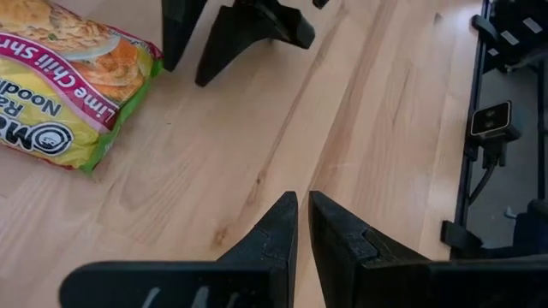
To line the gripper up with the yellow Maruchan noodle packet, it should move 13.9 cm to the left and 4.9 cm up.
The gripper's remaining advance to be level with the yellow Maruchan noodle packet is 9.0 cm.
